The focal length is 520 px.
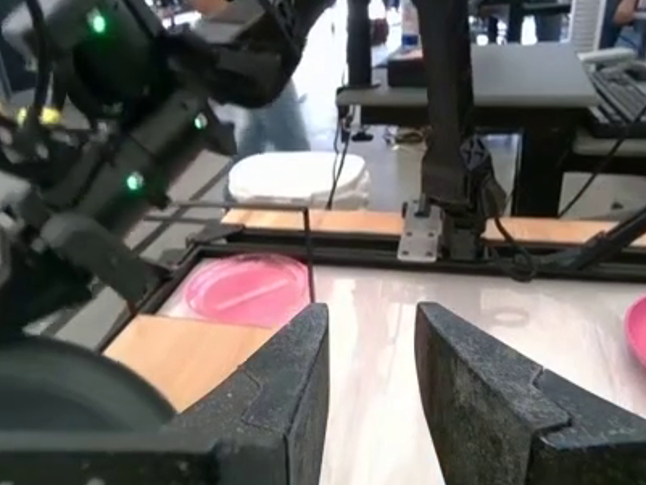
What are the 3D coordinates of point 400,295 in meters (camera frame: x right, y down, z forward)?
(0.095, 0.065, 0.643)

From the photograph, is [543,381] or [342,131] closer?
[543,381]

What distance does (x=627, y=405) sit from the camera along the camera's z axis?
0.467 m

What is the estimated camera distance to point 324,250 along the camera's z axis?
73.6cm

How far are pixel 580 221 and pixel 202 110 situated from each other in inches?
24.79

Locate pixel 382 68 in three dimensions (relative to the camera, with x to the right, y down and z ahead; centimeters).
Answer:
(12.0, -35.0, 104.8)

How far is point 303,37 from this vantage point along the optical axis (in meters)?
0.393

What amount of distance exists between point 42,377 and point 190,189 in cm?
307.2

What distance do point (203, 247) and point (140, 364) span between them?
11.12 inches

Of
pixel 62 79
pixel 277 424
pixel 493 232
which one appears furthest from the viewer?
pixel 493 232

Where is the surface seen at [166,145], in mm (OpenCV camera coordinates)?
(-101, -62, 337)

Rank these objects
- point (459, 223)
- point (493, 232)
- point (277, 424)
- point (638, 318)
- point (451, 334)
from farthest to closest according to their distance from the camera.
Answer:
point (493, 232), point (459, 223), point (638, 318), point (451, 334), point (277, 424)

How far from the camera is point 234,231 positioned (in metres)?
0.792

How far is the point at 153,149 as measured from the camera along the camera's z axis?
333 millimetres

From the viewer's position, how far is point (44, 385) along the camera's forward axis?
31.1cm

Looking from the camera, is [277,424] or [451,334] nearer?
[277,424]

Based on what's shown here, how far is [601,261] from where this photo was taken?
0.649 metres

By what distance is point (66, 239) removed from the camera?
259mm

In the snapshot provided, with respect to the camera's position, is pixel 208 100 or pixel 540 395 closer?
pixel 540 395

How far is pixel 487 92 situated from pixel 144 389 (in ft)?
2.559

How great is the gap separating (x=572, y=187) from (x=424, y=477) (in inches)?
28.47

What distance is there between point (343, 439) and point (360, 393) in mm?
56

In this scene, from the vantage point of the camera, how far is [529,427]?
5.8 centimetres
